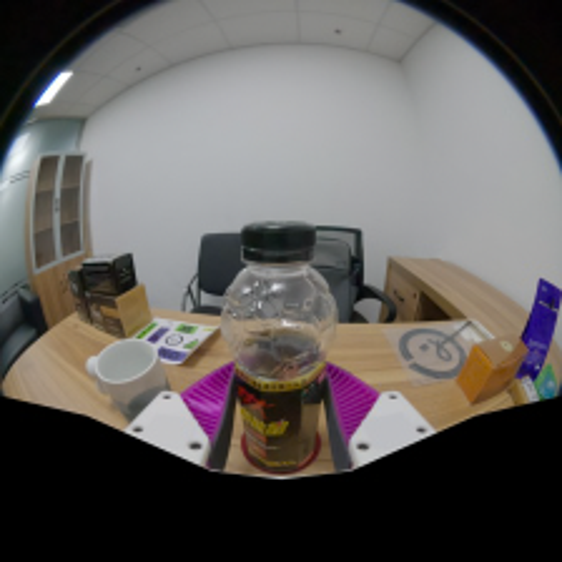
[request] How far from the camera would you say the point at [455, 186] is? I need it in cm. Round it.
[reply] 93 cm
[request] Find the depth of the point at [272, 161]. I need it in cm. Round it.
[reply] 134 cm
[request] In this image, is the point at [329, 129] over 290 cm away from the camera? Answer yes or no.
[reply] no
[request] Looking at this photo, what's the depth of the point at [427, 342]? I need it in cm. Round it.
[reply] 36 cm
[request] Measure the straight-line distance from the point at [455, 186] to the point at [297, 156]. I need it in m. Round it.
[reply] 1.08 m
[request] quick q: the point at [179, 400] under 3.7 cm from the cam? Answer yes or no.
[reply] no
